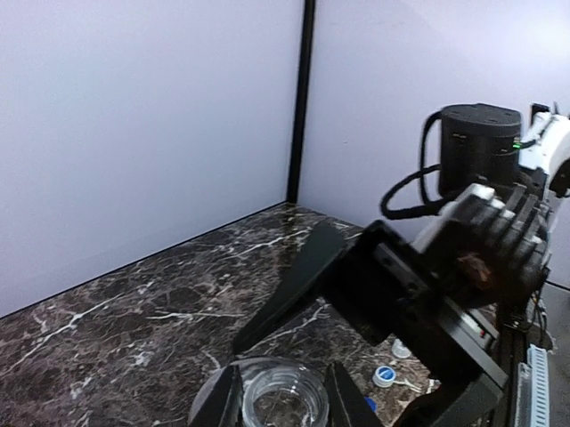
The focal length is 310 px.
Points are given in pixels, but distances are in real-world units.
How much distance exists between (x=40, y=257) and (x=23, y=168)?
0.173 metres

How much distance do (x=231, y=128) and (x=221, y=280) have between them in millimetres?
404

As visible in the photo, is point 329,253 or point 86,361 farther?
point 86,361

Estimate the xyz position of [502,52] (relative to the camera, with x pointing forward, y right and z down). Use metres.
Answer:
(0.570, 0.588, -0.423)

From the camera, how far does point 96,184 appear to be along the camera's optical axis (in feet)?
1.731

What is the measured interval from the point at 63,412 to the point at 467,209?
1.528ft

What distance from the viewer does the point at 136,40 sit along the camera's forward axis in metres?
0.494

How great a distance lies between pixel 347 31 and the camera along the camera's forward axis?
2.704ft

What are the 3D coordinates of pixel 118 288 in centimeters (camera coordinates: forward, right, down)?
(52.9, -30.9, 14.6)

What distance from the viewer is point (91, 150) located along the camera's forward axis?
0.499 m

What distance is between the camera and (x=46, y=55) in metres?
0.366

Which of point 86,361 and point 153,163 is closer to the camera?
point 86,361

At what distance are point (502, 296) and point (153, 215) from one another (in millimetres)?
685

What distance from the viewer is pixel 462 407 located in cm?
10.5

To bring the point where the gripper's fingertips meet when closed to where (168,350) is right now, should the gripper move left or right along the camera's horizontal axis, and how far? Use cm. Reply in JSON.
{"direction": "left", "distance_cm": 16.8}

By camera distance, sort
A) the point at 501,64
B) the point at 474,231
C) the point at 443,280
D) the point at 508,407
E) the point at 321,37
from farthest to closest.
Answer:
the point at 321,37 → the point at 501,64 → the point at 508,407 → the point at 443,280 → the point at 474,231

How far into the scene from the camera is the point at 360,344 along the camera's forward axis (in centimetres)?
45.8

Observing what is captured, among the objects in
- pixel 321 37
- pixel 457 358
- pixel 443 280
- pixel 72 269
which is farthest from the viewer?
pixel 321 37

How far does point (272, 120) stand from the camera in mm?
916

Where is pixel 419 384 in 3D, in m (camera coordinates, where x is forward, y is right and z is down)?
(0.374, 0.211, 0.255)

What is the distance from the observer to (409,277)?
0.151 m

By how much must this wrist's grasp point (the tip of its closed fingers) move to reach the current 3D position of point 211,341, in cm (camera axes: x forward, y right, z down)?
(35.2, -10.6, 14.6)

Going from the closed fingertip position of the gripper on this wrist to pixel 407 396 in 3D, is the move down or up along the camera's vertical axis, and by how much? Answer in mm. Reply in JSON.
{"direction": "down", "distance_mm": 207}

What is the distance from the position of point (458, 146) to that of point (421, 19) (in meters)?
0.789

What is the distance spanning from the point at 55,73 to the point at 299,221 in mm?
721

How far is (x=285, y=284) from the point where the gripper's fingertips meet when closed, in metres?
0.059
